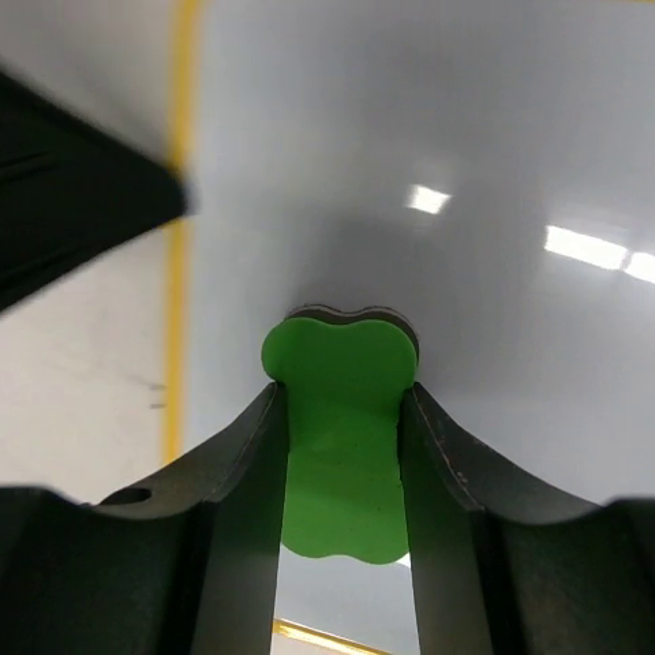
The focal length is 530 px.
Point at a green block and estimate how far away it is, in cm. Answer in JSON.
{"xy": [339, 450], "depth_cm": 15.2}
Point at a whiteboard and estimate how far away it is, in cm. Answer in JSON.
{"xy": [457, 137], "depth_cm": 13.6}
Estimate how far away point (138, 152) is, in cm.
14.1
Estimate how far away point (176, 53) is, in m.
0.145
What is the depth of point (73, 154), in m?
0.126
